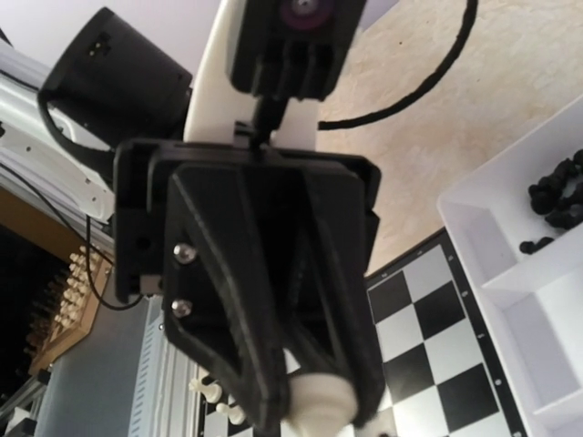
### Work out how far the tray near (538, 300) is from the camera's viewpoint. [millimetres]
about 252 mm

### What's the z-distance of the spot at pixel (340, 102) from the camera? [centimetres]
about 58.8 cm

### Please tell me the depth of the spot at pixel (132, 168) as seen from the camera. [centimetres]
about 15.4 cm

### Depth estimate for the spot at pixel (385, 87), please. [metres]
about 0.524 m

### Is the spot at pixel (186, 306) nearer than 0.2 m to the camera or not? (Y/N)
Y

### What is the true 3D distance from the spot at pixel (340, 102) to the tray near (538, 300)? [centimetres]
about 39.8 cm

